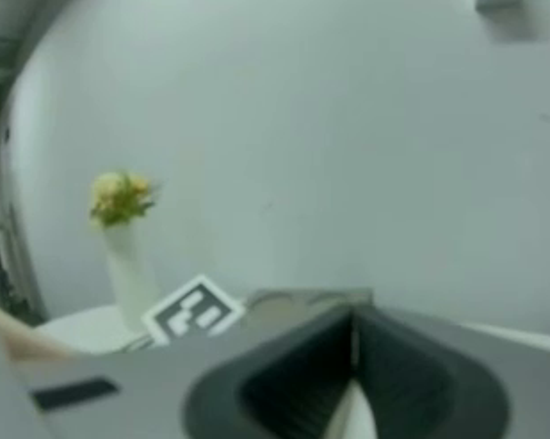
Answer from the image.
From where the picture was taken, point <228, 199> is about 66.6cm away.
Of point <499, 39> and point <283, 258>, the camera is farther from point <283, 258>.
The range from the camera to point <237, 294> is 72.1cm.
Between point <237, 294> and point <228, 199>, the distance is 24.7cm.
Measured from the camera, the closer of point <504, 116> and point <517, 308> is point <504, 116>.
